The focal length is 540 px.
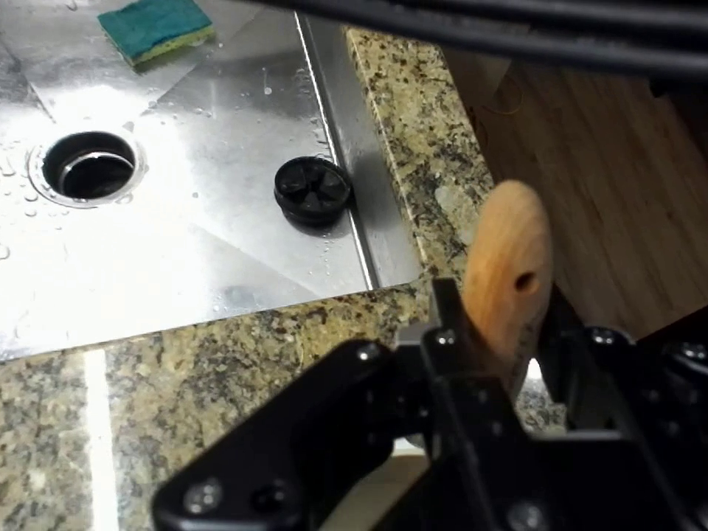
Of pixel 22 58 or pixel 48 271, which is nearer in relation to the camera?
pixel 48 271

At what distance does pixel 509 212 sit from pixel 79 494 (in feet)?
1.081

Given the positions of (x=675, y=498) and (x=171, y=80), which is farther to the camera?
(x=171, y=80)

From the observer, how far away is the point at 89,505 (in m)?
0.342

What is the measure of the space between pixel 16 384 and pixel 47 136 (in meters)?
0.360

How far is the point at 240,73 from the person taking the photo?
2.278 feet

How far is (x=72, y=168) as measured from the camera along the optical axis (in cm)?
63.1

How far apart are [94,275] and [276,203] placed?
0.654 ft

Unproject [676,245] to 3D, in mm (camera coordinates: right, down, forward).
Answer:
(970, -59, 1551)

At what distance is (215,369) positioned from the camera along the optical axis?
0.385m

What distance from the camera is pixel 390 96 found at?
50.7 centimetres

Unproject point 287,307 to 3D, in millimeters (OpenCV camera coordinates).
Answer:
(-49, 31, 411)

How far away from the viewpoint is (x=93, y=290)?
56.1cm

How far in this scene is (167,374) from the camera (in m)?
0.379

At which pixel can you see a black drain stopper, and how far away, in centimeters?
(313, 186), 61.4 centimeters

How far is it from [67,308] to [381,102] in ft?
1.185

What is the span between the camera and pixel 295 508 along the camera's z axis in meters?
0.086

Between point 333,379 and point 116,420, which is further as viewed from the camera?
point 116,420
